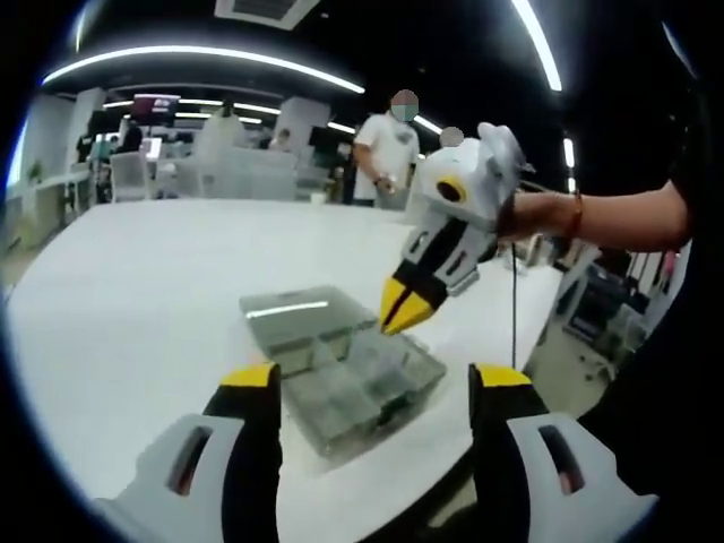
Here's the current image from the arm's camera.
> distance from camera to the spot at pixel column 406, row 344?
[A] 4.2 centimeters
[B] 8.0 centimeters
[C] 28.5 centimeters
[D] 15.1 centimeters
C
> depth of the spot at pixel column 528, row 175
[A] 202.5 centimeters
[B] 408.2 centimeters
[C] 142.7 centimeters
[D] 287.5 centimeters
B
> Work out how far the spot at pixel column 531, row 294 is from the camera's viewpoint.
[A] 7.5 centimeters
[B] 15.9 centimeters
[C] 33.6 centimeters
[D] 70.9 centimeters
D
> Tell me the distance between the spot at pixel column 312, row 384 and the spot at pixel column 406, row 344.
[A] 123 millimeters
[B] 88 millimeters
A
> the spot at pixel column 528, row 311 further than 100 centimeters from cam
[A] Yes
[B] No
B
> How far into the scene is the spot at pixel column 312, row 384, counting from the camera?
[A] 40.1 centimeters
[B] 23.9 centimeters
B
